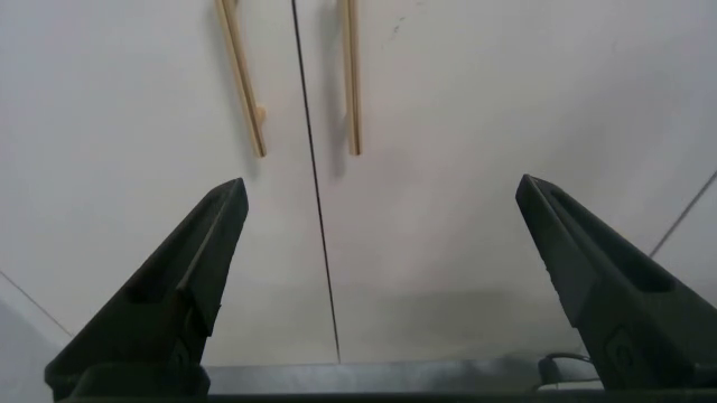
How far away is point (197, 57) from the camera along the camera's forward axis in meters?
0.260

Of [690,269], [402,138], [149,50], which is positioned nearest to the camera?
[149,50]

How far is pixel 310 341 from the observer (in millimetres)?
571

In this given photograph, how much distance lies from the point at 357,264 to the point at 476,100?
233mm

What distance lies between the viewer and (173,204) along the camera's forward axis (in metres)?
0.354

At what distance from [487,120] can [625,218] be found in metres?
0.237

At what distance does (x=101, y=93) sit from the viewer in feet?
0.893

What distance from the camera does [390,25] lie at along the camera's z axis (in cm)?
25.5

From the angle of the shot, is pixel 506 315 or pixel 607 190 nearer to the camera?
pixel 607 190

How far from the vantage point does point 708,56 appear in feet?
0.944

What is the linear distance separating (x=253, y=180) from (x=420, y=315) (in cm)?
32.8

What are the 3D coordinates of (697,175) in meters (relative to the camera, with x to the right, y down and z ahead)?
(0.354, -0.034, 0.376)

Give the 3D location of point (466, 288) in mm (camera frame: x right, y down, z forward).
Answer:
(147, 109, 494)

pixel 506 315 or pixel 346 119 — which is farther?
pixel 506 315

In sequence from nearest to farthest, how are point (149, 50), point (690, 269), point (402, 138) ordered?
point (149, 50) → point (402, 138) → point (690, 269)

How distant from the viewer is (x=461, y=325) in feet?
1.865

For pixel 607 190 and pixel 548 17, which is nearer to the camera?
pixel 548 17

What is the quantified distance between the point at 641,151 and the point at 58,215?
56.8cm

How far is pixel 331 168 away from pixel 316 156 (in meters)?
0.019

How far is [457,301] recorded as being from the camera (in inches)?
20.31

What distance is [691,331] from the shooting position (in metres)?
0.069

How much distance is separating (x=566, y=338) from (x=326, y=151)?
572 mm

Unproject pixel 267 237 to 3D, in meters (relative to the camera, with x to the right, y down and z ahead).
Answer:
(-0.099, 0.033, 0.397)
